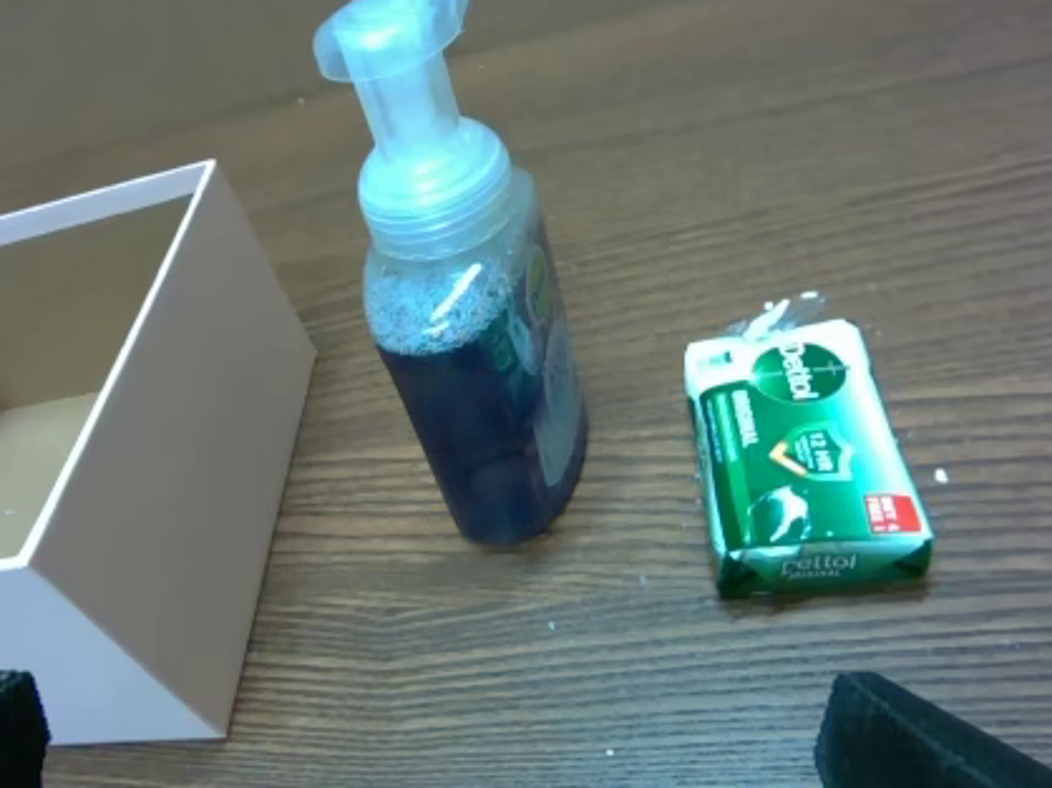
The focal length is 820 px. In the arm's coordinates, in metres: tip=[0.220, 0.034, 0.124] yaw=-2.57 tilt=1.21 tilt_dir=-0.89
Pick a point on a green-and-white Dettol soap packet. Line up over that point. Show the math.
Green-and-white Dettol soap packet: pixel (816, 514)
Spot straight below the gripper: below the picture
Error right in the picture ~ 0.080 m
Error up in the picture ~ 0.097 m
Picture right, in the arm's axes = (cos(yaw), sin(yaw)) = (cos(-2.57), sin(-2.57)) = (-0.841, -0.541)
Picture up, in the arm's axes = (-sin(yaw), cos(yaw)) = (0.541, -0.841)
Move = error right * picture right + error up * picture up = 0.080 * (-0.841, -0.541) + 0.097 * (0.541, -0.841) = (-0.015, -0.125) m
New position = tip + move = (0.220, 0.034) + (-0.015, -0.125) = (0.205, -0.091) m
Length of the move = sqrt((-0.015)**2 + (-0.125)**2) = 0.126 m
Already lined up (within 0.02 m)? 0.126 >= 0.02, so no
